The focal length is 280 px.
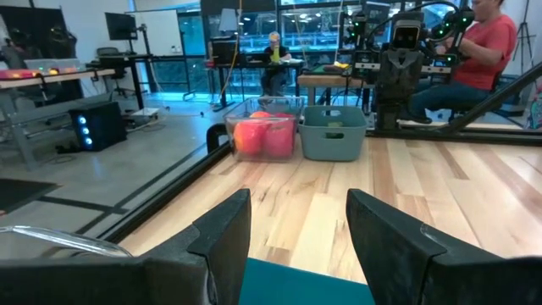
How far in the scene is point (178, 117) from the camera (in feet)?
14.612

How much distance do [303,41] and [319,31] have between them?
275mm

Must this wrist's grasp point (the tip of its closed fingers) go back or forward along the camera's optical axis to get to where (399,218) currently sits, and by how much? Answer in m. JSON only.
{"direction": "back", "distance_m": 0.031}

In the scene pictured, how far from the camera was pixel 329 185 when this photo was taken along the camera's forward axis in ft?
1.605

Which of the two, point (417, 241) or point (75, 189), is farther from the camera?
point (75, 189)

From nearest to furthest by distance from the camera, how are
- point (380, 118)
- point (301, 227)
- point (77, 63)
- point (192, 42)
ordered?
point (301, 227) → point (380, 118) → point (77, 63) → point (192, 42)

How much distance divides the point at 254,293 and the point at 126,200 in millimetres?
2203

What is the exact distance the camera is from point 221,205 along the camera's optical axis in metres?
0.090

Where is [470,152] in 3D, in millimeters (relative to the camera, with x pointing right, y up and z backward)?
(436, 5, -603)

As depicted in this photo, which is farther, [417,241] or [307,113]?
[307,113]

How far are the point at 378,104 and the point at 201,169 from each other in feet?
1.540

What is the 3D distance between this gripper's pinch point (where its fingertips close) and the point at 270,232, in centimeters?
27.7

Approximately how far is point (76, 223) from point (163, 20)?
412.9cm

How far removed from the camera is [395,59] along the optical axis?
1.681ft

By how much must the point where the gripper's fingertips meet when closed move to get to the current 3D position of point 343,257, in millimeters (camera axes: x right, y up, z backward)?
(72, -102, -215)

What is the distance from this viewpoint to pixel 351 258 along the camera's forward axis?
32.1cm

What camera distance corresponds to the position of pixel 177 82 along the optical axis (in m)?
5.212

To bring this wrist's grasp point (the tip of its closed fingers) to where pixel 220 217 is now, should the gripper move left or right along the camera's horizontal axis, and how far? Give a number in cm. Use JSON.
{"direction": "left", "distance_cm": 2.6}

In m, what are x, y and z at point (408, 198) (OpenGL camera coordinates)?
(0.216, -0.069, -0.437)

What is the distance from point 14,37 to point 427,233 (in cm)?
421.3

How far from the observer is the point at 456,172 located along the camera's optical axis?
51.8 cm

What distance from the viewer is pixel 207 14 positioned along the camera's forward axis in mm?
4608

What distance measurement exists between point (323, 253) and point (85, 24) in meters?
4.947

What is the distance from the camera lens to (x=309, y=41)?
4.251 metres

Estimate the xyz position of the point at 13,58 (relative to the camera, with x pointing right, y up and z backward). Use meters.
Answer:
(-2.567, 0.962, -2.691)

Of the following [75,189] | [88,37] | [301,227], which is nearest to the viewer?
[301,227]

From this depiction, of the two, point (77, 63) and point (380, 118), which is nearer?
point (380, 118)
